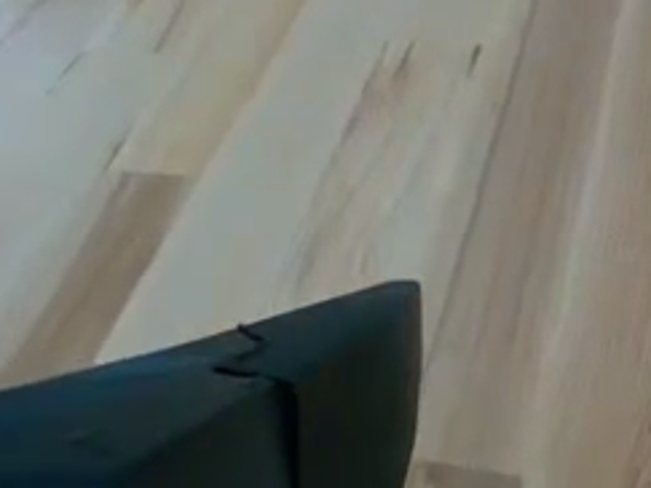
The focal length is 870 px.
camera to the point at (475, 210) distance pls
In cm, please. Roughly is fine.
Maybe 28 cm.
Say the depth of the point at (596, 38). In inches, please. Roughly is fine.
Around 12 in.
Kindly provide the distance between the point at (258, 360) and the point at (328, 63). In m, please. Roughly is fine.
I'd say 0.28 m.
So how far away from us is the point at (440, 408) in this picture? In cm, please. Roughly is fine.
Estimated at 24 cm.
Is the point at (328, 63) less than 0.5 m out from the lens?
Yes.
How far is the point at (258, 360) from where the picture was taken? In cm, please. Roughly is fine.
7 cm.
